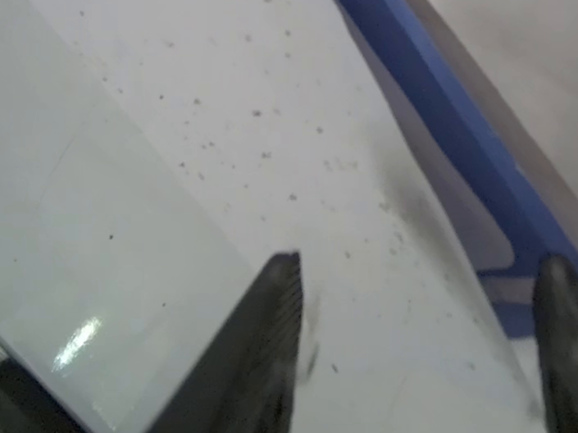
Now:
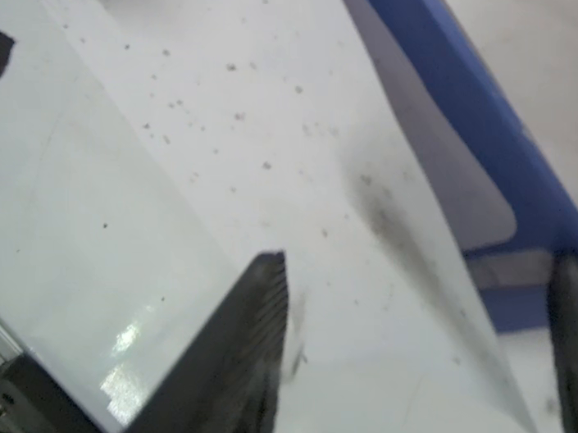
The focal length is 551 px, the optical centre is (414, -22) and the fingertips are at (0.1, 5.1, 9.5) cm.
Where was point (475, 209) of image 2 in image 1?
[478, 238]
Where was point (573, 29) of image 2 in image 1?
[550, 82]
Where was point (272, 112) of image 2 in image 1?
[294, 149]
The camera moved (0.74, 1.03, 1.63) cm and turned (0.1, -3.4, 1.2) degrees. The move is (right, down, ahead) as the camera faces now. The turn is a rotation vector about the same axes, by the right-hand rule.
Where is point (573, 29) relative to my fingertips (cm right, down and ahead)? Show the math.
In image 1: (550, 82)
Lens distortion: small, but non-square pixels can throw off triangulation
Estimated depth: about 8.0 cm
Right of the camera = (x - centre x) * depth / focal length = (573 - 414) * 8.0 / 551 = 2.3 cm
Down from the camera = (y - centre y) * depth / focal length = (29 - (-22)) * 8.0 / 551 = 0.7 cm
Offset = (right, down, depth) - fingertips = (2.3, 0.7, 8.0) - (0.1, 5.1, 9.5) = (2.2, -4.4, -1.5) cm
Between the fingers? no
